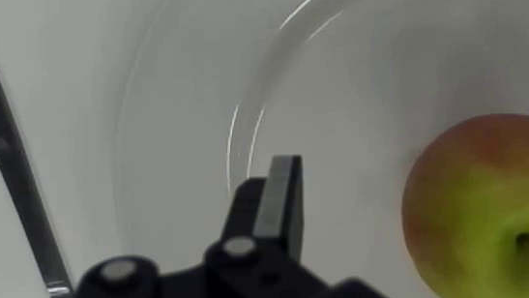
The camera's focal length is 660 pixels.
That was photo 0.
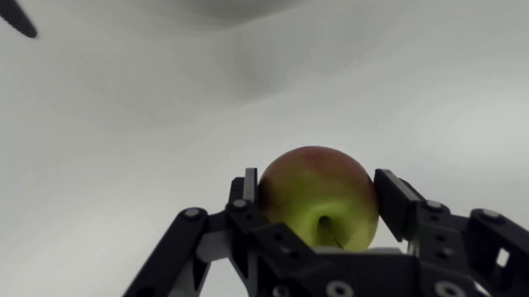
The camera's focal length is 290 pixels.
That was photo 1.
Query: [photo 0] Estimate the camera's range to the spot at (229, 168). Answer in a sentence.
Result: Its depth is about 25.6 cm.
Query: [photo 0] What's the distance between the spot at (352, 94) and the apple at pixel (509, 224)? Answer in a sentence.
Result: I get 8.4 cm.
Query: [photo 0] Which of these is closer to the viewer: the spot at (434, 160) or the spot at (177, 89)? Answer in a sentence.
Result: It looks like the spot at (434, 160) is nearer.
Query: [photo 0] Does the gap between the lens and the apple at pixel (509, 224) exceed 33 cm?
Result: No
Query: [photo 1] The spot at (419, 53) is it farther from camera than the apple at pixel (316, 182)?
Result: Yes
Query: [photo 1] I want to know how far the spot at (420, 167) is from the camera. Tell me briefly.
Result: Approximately 29.7 cm.
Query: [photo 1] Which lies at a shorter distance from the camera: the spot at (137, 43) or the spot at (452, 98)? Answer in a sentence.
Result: The spot at (137, 43) is the nearer one.
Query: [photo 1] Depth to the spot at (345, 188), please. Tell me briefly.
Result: About 13.8 cm from the camera.
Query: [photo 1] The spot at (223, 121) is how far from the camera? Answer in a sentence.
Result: The spot at (223, 121) sits about 24.4 cm away.
